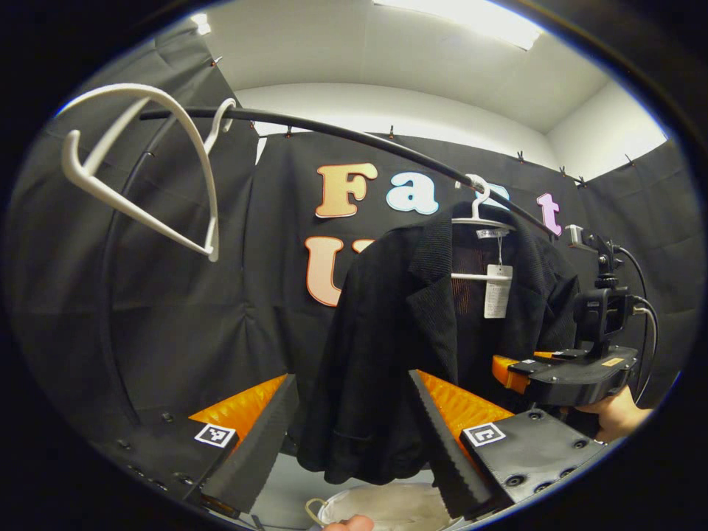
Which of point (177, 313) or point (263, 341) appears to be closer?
point (177, 313)

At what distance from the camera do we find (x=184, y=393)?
18.42 inches

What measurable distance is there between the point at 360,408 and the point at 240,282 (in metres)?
0.759

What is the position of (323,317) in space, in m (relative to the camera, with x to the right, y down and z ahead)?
(-0.117, 0.226, 0.878)

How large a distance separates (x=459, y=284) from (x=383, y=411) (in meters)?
0.258

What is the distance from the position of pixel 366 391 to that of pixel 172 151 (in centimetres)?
85.4

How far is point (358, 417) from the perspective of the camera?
1.005 feet

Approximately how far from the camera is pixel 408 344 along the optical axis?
1.004ft

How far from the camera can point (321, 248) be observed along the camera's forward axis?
0.938m

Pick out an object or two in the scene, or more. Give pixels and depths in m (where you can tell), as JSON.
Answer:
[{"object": "empty white hanger", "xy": [139, 169]}, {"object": "black corduroy jacket", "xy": [397, 339], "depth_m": 0.311}, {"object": "paper tag", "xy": [498, 291], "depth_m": 0.314}, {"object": "laundry hamper", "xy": [390, 509]}, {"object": "black rail", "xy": [324, 127], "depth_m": 0.239}]

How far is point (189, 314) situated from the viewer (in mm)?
589

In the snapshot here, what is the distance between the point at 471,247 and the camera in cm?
33.7

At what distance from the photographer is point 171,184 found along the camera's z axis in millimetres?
515

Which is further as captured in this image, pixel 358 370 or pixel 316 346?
pixel 316 346

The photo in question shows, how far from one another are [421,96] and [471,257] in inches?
67.68

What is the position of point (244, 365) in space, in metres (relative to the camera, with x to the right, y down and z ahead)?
(-0.422, 0.437, 0.764)

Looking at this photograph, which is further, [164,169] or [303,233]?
[303,233]

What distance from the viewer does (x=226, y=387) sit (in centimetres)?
65.8
